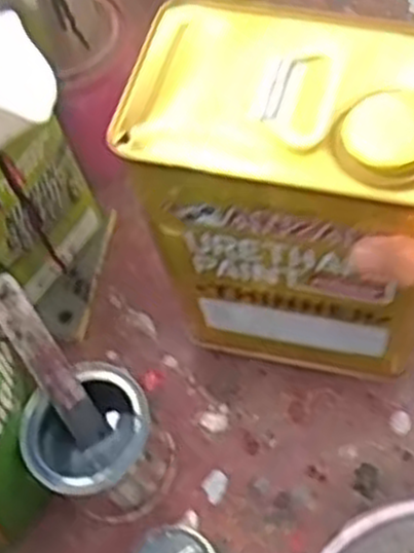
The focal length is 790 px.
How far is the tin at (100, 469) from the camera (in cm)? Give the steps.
Endpoints: (99, 361), (99, 522)
True size: about 10.5 cm
Apparent size = 522 - 361 = 161 px
Distance from the camera = focal length * true size / apparent size = 790 * 10.5 / 161 = 51.5 cm
